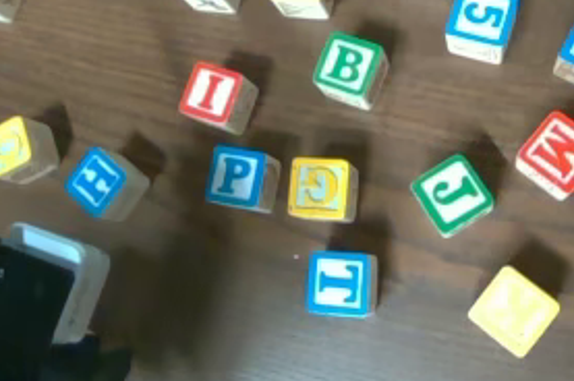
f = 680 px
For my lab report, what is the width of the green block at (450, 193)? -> 0.029 metres
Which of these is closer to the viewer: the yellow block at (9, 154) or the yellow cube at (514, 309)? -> The yellow cube
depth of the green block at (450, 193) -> 0.326 metres
